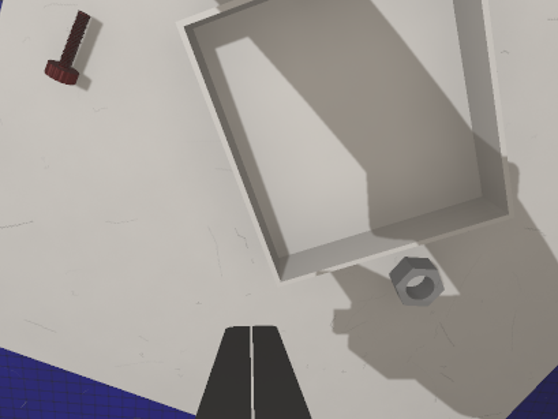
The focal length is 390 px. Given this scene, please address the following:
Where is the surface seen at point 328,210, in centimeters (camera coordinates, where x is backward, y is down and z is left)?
(-22.6, 0.1, -2.8)

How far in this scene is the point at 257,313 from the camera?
25.6 cm

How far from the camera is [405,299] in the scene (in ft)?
0.79

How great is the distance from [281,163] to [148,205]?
81 millimetres

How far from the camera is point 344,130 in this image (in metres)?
0.21

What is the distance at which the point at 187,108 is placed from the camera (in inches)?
7.98

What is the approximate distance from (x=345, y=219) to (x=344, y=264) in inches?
1.17

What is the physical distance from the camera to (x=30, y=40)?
0.609ft

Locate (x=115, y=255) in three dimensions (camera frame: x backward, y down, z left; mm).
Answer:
(-235, 28, 99)

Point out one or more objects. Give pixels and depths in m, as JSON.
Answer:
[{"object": "nut", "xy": [420, 290], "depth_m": 0.248}, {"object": "bolt", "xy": [70, 53], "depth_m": 0.181}]

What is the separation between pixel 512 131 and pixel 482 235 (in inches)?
2.48

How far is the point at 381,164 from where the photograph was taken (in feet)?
0.71

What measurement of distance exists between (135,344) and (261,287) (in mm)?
94

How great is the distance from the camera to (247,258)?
0.24m

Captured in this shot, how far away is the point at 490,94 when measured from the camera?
18.2 centimetres
